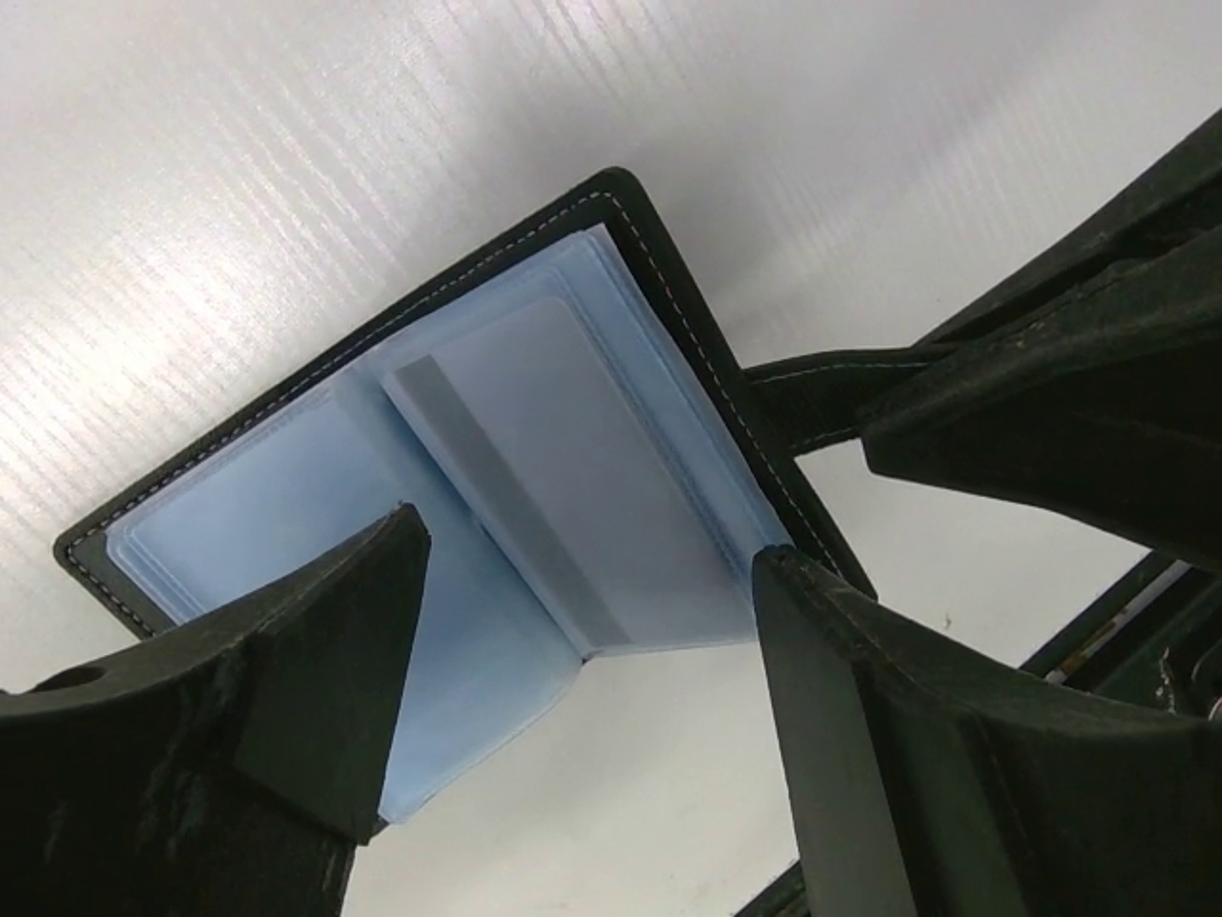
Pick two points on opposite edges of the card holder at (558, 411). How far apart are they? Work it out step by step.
Actual size ≈ 10.0 cm
Opposite edges: (336, 348), (543, 711)
Size in pixels = √((543 - 336)² + (711 - 348)²) = 418 px
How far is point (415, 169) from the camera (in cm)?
16.3
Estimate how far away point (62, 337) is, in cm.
15.1
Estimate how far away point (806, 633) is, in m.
0.114
